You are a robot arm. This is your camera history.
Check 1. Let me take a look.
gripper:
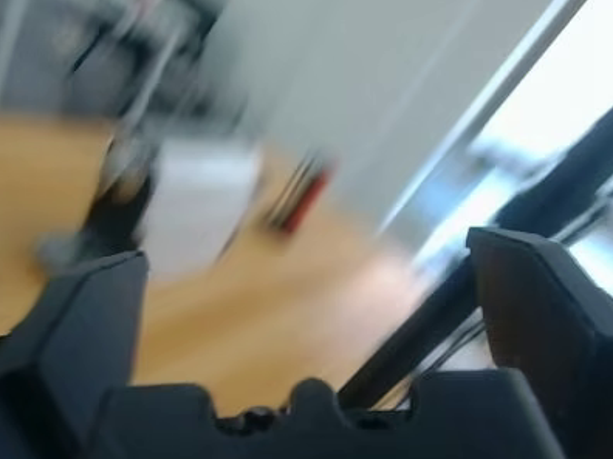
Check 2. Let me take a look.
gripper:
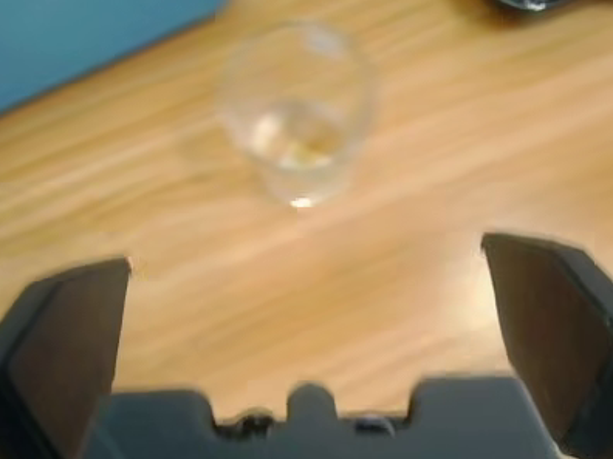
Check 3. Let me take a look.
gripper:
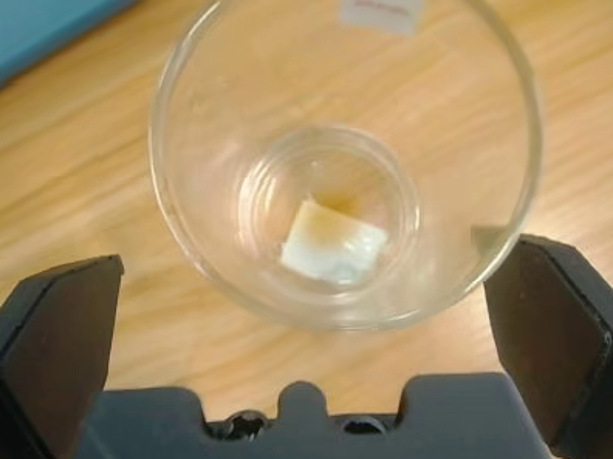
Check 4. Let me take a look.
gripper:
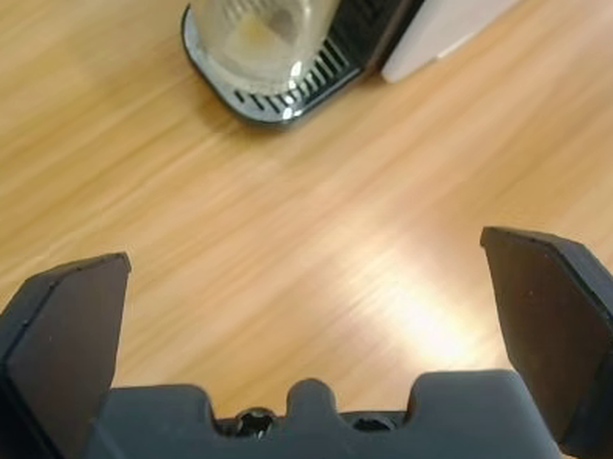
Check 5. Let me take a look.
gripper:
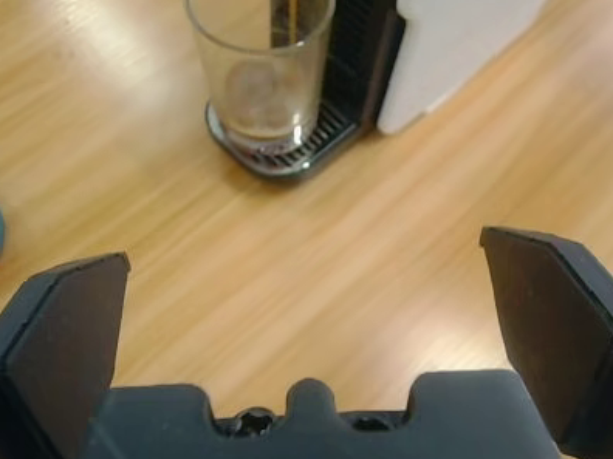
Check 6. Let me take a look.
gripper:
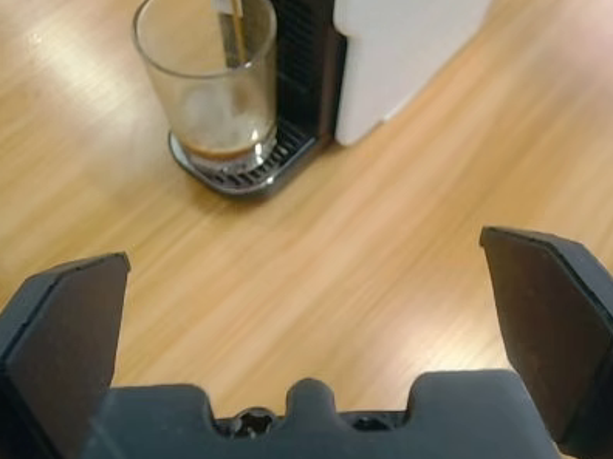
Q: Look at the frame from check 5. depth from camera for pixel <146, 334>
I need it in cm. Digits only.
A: 26
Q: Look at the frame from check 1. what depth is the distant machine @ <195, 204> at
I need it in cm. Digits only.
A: 62
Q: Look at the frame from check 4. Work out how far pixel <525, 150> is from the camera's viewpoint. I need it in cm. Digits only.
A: 30
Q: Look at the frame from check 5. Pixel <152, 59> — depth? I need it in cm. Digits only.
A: 35
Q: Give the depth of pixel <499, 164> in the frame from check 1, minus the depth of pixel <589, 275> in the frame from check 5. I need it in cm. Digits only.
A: 233
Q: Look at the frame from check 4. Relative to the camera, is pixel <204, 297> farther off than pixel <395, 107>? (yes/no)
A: no
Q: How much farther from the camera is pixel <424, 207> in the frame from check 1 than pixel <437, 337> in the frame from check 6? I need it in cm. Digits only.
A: 233
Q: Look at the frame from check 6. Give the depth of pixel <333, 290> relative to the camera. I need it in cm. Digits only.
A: 29
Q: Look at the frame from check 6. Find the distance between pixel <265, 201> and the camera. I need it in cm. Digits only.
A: 32
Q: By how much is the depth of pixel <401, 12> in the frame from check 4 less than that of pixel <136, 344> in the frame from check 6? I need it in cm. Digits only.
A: 4
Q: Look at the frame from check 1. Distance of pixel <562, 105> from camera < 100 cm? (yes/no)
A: no
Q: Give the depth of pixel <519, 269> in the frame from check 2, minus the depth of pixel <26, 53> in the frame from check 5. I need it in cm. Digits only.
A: -24
